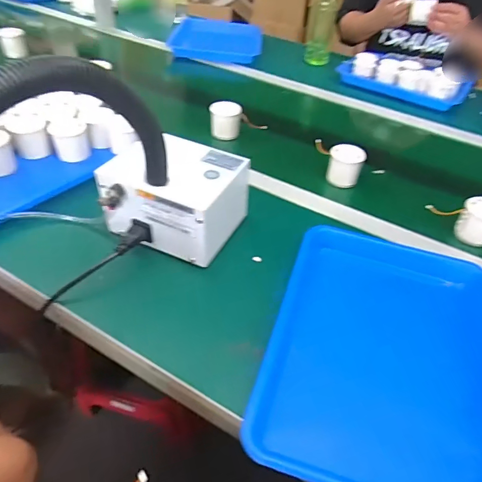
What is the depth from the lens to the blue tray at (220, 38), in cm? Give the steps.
Edges: (169, 35), (262, 48)
Physical size across the view ≈ 28.7 cm
Apparent size = √((262 - 169)² + (48 - 35)²) = 94 px
Focal length ≈ 400 px
Distance = focal length · physical size / apparent size = 400 · 28.7 / 94 = 122.1 cm
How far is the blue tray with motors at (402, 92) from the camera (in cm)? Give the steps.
Edges: (336, 71), (468, 96)
Physical size across the view ≈ 36.4 cm
Apparent size = √((468 - 336)² + (96 - 71)²) = 134 px
Distance = focal length · physical size / apparent size = 400 · 36.4 / 134 = 108.7 cm
